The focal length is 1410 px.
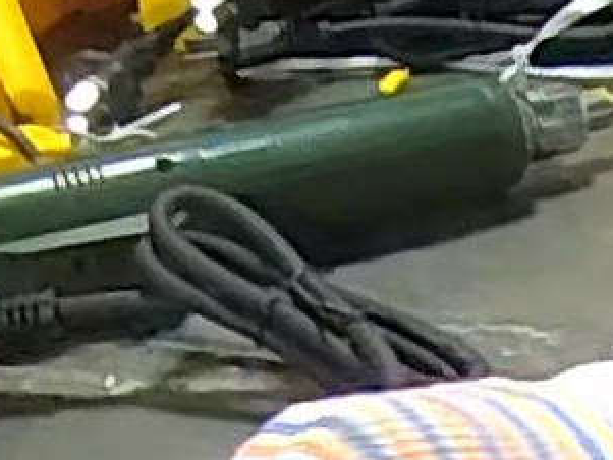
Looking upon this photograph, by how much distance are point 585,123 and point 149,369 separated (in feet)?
0.60

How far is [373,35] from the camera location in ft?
1.94

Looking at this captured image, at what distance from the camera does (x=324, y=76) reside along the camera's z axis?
0.60 m

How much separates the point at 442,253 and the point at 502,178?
36 millimetres

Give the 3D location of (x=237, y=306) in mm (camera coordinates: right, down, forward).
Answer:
(-18, 20, 373)

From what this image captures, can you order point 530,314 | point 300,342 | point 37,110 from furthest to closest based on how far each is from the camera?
1. point 37,110
2. point 530,314
3. point 300,342

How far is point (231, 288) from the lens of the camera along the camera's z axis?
0.37 meters

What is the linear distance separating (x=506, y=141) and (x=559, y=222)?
3.2 cm

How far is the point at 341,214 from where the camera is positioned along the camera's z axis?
445 millimetres

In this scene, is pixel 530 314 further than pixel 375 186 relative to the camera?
No

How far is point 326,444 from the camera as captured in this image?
0.18m

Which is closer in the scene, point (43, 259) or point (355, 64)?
point (43, 259)

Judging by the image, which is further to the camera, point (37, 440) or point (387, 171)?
point (387, 171)

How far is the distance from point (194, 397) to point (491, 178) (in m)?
0.13

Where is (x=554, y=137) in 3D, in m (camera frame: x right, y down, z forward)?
(0.086, -0.032, 0.484)

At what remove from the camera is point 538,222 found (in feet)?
1.52

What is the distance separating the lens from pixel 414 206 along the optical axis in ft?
1.48

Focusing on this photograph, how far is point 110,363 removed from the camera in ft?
1.31

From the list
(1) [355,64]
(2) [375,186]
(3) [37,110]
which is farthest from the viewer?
(1) [355,64]

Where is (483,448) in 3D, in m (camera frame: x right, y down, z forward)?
(0.022, 0.028, 0.178)

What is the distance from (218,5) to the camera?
55.5cm

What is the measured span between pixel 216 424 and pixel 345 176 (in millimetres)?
108

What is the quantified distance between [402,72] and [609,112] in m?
0.12
